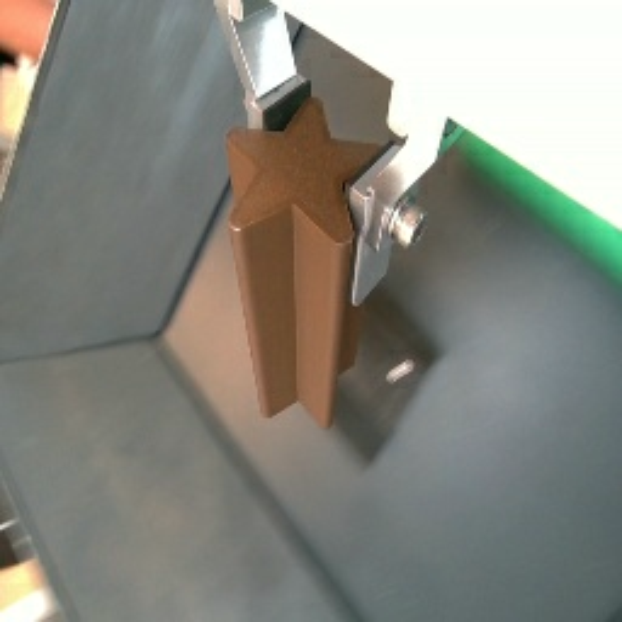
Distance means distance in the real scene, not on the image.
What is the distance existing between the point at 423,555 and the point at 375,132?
326 mm

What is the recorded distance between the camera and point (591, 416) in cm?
31.7

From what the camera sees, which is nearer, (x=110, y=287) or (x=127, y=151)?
(x=127, y=151)

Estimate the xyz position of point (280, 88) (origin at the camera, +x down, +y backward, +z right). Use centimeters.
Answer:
(-6.0, -13.5, -0.8)

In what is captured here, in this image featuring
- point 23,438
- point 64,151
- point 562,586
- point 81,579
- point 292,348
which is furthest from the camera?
point 23,438

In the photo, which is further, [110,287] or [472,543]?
[110,287]

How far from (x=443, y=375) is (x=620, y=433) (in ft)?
0.462

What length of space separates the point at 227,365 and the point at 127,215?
7.13 inches

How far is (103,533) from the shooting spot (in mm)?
410

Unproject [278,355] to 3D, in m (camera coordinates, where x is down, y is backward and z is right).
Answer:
(0.014, -0.156, -0.011)

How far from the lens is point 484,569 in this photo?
352mm

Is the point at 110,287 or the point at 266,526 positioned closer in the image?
the point at 266,526

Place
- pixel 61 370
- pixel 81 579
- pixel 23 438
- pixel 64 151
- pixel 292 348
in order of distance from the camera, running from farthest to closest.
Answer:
pixel 61 370 → pixel 23 438 → pixel 64 151 → pixel 81 579 → pixel 292 348

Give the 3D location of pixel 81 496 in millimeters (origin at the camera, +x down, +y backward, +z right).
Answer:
(157, -423, -251)

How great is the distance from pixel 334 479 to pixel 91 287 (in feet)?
1.137

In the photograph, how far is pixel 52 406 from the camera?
1.524ft

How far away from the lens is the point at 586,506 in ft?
1.046

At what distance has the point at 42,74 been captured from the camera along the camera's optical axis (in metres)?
0.391

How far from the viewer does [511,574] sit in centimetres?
34.2

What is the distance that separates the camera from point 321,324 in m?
0.135

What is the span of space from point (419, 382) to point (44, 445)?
43.0 cm

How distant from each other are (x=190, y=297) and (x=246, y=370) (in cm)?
10.9

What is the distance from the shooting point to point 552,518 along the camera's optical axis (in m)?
0.329
